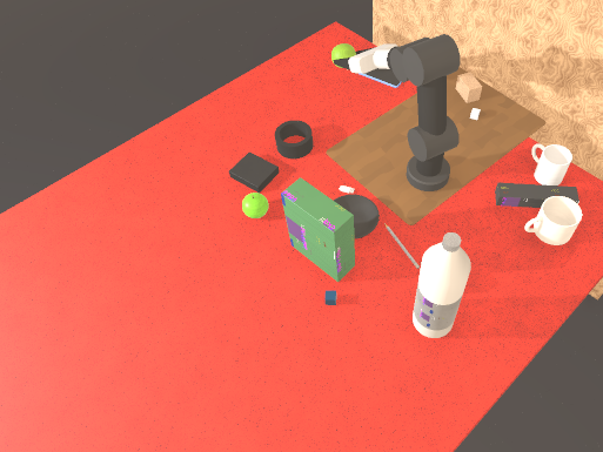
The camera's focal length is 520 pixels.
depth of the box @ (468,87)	1.45 metres
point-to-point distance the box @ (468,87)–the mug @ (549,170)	0.36 metres
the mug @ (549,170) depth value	1.24 metres
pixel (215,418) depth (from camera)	1.05 metres
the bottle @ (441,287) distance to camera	0.91 metres
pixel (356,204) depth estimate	1.30 metres
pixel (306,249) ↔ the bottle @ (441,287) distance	0.38 metres
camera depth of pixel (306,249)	1.20 metres
